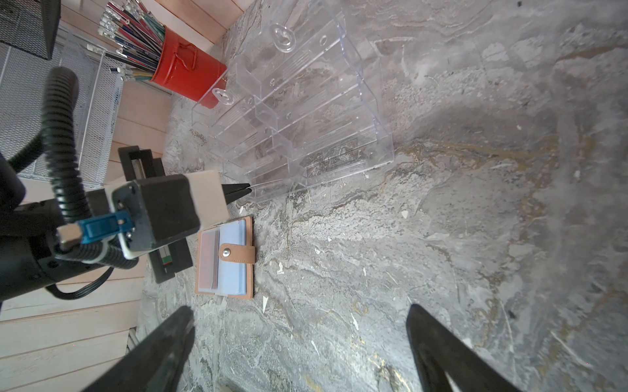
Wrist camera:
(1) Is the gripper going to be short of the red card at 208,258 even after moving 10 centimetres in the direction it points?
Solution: yes
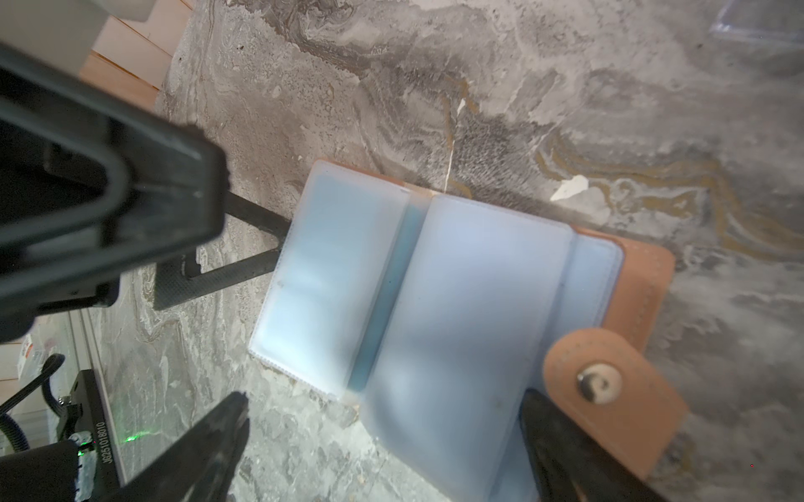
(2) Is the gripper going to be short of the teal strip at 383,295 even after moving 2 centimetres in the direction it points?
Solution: yes
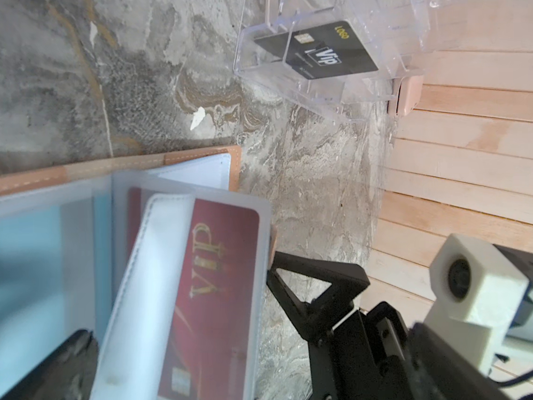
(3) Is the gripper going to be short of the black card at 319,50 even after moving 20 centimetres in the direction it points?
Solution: no
